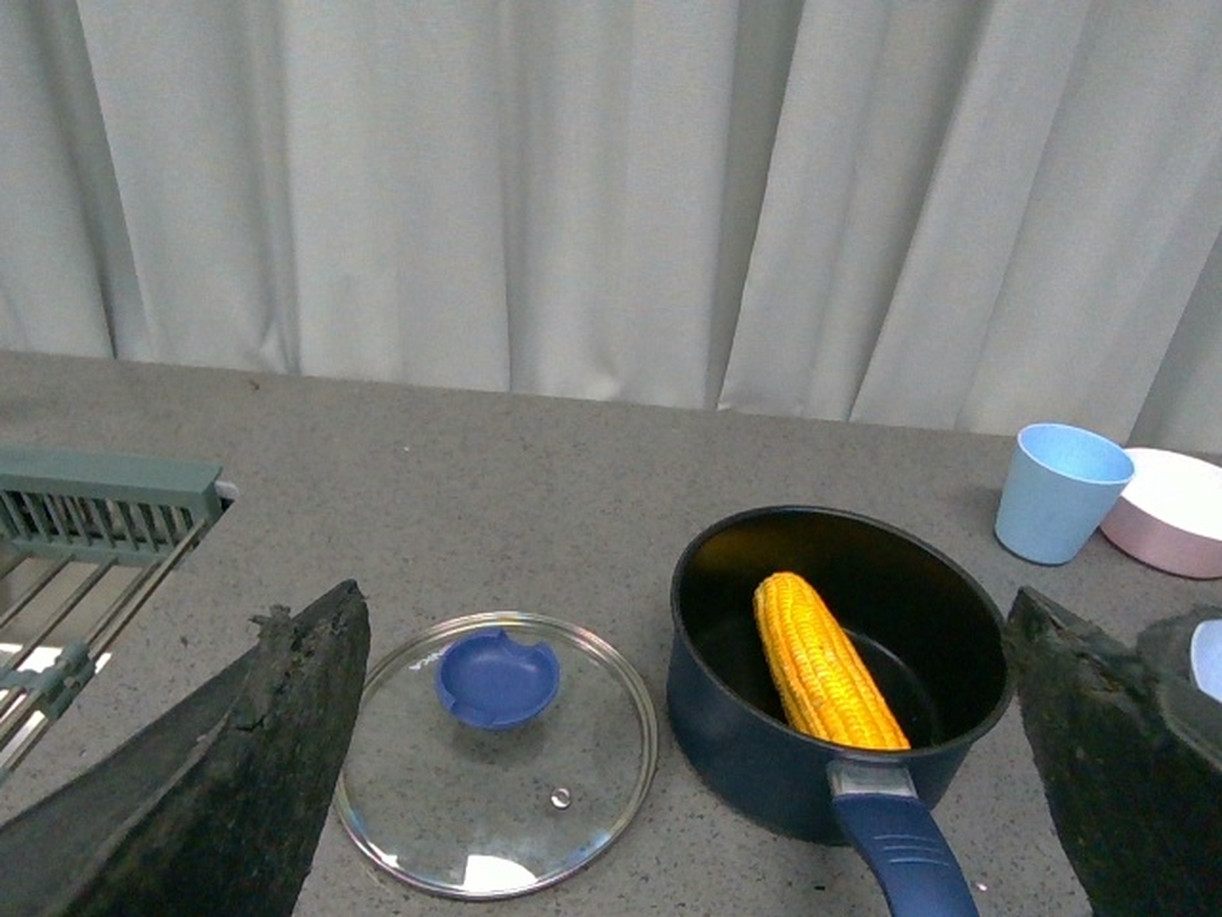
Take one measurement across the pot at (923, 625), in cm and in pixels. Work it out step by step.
Actual size ≈ 17.9 cm
Edge pixels: (808, 840), (862, 515)
Size in the image = √((862 − 808)² + (840 − 515)²) = 329 px
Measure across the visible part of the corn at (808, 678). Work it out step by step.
Actual size ≈ 4.5 cm
Edge pixels: (782, 694), (856, 652)
Size in the image = √((856 − 782)² + (694 − 652)²) = 85 px
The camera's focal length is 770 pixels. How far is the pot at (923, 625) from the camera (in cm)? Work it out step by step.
Depth = focal length × actual size ÷ size in the image = 770 × 17.9 ÷ 329 = 41.9 cm
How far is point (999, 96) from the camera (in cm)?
54.3
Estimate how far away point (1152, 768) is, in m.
0.075
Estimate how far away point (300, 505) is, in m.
0.569
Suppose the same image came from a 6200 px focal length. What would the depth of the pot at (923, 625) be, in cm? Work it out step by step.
Depth = focal length × actual size ÷ size in the image = 6200 × 17.9 ÷ 329 = 337.3 cm
